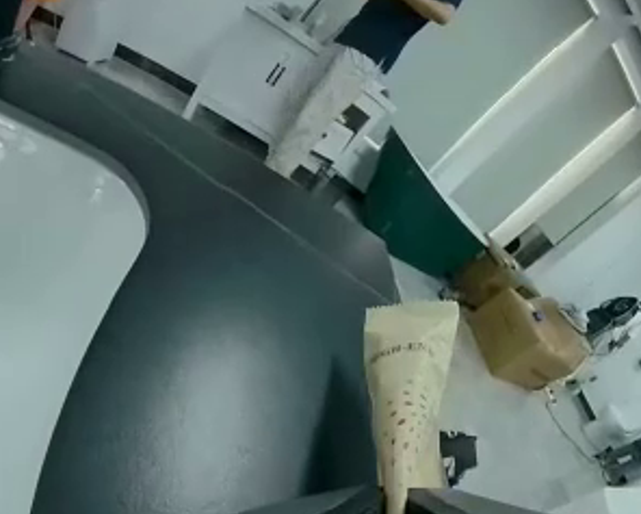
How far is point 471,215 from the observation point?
3161 millimetres

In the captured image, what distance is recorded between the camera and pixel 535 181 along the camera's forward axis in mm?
2882

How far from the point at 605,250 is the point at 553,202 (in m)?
1.197

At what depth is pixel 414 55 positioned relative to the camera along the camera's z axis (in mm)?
2384

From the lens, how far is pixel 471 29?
220.7cm

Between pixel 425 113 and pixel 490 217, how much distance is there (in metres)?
1.313

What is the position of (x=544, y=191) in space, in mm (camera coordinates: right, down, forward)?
(2254, -768, 2884)

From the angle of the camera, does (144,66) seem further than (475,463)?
Yes

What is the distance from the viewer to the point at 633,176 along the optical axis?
2641 millimetres

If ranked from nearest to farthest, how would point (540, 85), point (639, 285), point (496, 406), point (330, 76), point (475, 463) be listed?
point (475, 463) → point (330, 76) → point (496, 406) → point (540, 85) → point (639, 285)

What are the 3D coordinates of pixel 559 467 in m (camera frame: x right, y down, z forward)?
(1.864, 1.639, 1.772)

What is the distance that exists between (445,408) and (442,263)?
1.283 meters

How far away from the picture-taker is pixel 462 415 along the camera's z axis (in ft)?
5.540

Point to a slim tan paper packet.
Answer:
(410, 400)

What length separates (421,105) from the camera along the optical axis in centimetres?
261.9

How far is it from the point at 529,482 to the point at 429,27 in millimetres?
3418

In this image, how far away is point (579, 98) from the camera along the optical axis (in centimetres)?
232.9

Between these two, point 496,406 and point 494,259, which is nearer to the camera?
point 496,406
